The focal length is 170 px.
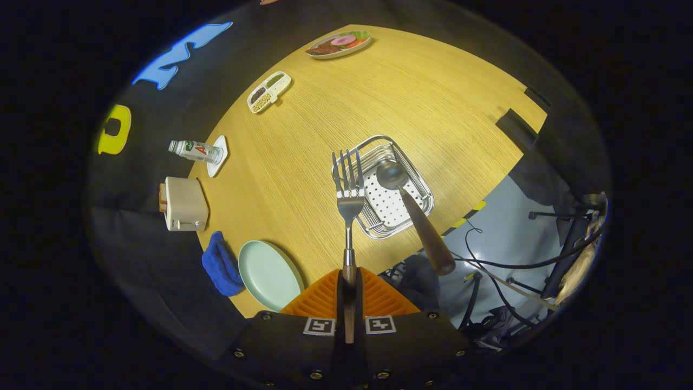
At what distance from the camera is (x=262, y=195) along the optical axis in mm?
359

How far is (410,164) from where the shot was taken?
24.6 centimetres

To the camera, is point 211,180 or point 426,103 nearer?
point 426,103

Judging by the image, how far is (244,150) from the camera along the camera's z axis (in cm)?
41.4

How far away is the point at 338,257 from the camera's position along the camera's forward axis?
27.9cm

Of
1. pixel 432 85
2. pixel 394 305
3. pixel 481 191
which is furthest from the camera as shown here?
pixel 432 85

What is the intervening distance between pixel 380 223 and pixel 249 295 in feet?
1.48

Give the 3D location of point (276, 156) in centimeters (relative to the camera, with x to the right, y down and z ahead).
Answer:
(-16.8, -10.6, 35.8)

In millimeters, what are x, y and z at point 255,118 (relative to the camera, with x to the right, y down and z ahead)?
(-291, -278, 418)

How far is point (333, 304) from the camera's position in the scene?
8.5 cm

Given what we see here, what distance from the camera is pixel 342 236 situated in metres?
0.28

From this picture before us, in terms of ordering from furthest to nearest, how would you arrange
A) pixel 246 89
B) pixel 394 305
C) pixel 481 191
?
pixel 246 89 > pixel 481 191 > pixel 394 305

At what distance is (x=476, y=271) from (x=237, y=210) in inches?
52.39

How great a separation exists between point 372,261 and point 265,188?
0.934ft

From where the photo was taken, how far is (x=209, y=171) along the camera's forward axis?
0.48 meters

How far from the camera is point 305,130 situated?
0.34 metres

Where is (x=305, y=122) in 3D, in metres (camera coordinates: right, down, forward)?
(-0.102, -0.191, 0.341)

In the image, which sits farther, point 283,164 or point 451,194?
point 283,164

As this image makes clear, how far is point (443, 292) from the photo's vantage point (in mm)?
899

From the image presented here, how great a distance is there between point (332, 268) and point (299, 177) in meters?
0.20

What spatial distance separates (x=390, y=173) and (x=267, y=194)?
0.27 metres

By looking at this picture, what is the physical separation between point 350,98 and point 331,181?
207mm

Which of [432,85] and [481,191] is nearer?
[481,191]
